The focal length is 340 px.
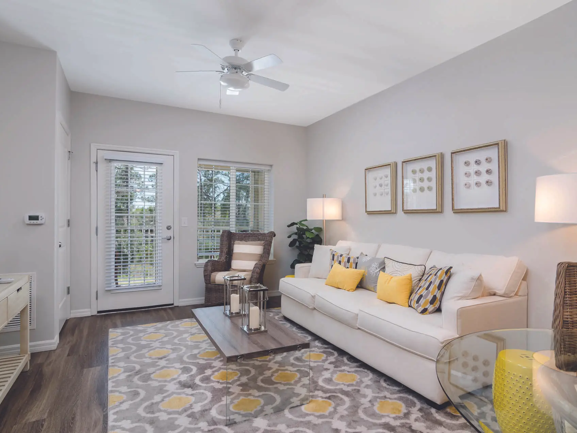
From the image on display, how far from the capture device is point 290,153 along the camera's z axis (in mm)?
5497

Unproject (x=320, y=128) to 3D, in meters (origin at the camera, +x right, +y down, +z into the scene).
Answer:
(0.49, -1.35, 5.25)

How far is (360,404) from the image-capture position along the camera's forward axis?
219cm

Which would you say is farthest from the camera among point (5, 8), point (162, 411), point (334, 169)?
point (334, 169)

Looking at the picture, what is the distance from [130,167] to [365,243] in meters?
3.11

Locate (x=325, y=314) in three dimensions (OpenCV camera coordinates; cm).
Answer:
(34, 91, 316)

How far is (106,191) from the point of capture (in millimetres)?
4244

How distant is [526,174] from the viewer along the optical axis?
2667mm

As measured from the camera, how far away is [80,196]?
13.4 feet

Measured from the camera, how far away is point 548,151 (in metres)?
2.53

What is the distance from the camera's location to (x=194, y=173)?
4.74 metres

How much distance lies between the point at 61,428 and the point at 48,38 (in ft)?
9.76

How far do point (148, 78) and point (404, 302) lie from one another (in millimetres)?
3415

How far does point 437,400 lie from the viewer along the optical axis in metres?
2.11

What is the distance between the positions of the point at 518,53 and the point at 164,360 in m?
3.77

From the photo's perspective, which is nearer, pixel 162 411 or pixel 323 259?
pixel 162 411

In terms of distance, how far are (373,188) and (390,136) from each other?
2.07ft

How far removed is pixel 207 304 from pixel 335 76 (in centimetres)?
310

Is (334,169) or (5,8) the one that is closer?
(5,8)

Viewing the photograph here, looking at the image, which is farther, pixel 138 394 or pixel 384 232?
pixel 384 232

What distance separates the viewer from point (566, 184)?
2039mm

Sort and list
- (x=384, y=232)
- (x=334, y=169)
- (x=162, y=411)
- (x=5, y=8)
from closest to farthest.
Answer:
1. (x=162, y=411)
2. (x=5, y=8)
3. (x=384, y=232)
4. (x=334, y=169)

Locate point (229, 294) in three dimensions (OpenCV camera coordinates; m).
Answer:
(-0.52, 0.69, 2.98)
